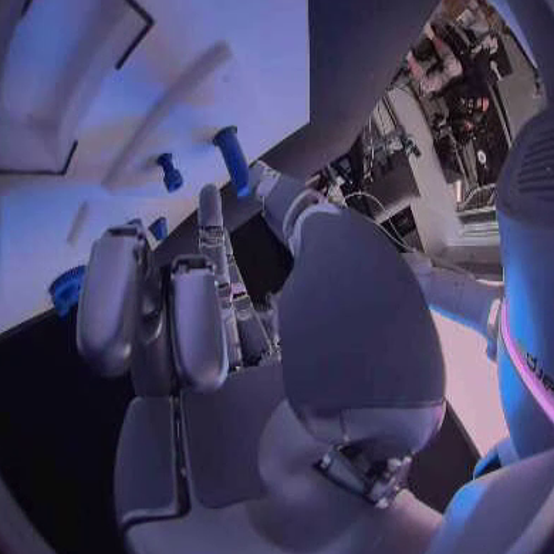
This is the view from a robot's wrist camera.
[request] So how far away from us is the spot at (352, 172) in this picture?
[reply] 65.8cm.
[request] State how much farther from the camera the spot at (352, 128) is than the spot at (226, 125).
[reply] 22.5cm.
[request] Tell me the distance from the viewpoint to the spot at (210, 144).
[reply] 13.4cm.
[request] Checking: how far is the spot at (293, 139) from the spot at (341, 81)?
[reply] 10.0cm.
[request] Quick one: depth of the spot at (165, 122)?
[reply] 8.5cm.
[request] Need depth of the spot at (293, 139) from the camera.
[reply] 24.3cm.
